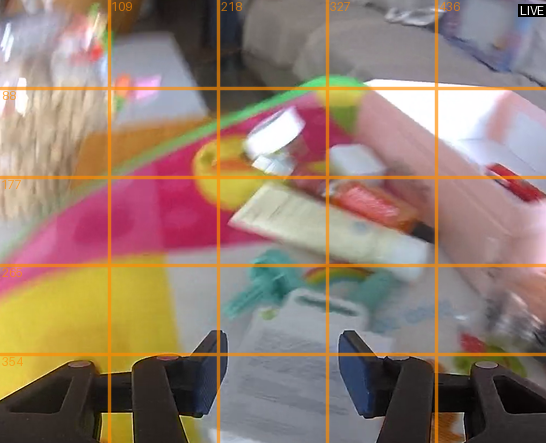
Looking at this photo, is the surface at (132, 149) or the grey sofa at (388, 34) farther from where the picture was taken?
The grey sofa at (388, 34).
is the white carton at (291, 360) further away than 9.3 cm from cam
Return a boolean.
True
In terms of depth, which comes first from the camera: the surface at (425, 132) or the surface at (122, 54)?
The surface at (425, 132).
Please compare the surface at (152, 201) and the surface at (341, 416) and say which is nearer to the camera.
The surface at (341, 416).
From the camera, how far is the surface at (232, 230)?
~26.8 cm.
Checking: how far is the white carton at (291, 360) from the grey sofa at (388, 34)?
~126.6 cm.
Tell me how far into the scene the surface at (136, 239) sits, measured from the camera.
~25.5 cm.
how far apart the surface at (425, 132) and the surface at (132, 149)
~26.4 cm.
